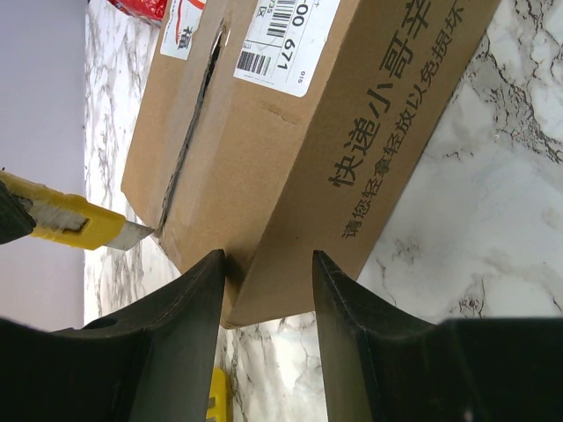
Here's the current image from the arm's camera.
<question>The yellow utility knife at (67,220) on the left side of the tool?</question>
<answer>yes</answer>
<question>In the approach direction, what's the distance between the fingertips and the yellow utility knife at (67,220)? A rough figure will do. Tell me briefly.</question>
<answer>13 millimeters along the approach axis.</answer>
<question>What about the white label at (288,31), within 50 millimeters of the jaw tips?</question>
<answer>no</answer>
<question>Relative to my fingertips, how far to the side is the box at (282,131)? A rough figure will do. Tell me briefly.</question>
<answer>It comes to 6 millimeters to the right.</answer>
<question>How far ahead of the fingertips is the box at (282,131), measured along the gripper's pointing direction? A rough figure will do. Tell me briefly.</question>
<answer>Close to 27 millimeters.</answer>
